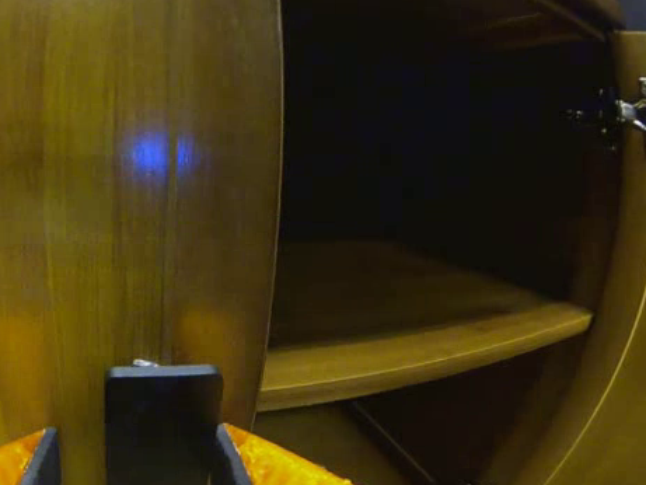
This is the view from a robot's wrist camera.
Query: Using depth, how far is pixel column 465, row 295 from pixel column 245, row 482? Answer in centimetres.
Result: Straight line: 23.3 centimetres.
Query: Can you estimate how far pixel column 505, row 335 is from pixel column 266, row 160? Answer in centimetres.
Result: It's about 17.7 centimetres.
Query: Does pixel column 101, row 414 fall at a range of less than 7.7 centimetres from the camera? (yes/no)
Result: no
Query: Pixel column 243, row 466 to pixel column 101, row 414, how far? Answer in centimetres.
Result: It comes to 5.5 centimetres.
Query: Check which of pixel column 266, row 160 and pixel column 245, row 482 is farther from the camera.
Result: Pixel column 266, row 160 is further away.
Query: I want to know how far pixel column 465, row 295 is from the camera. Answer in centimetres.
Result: 29.8 centimetres from the camera.
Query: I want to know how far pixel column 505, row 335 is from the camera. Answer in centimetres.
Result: It's 22.8 centimetres away.
